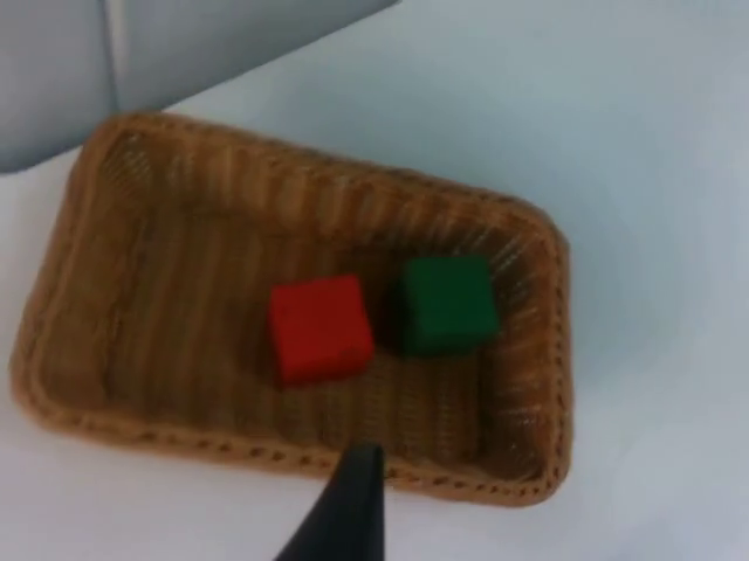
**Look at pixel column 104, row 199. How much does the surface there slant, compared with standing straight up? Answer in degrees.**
Approx. 19 degrees

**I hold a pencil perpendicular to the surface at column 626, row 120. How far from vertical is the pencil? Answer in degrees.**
Approx. 0 degrees

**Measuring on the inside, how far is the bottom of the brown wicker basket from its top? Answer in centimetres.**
Approx. 5.6 cm

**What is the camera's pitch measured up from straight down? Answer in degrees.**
Approx. 29 degrees

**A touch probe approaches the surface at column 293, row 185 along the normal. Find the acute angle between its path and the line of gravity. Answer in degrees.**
Approx. 71 degrees

